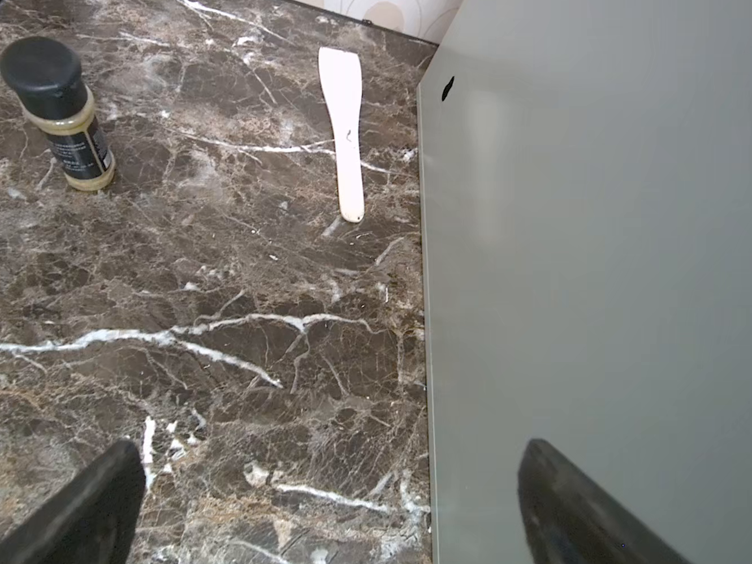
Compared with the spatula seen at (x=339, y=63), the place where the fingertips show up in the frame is lower.
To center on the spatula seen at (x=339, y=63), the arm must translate right.
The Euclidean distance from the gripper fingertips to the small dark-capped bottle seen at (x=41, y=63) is 26.1cm.
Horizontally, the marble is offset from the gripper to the left.
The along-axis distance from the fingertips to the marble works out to 15.4cm.
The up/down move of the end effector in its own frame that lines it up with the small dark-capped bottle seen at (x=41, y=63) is 7.9cm up.
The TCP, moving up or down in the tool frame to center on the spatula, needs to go 7.1cm up.
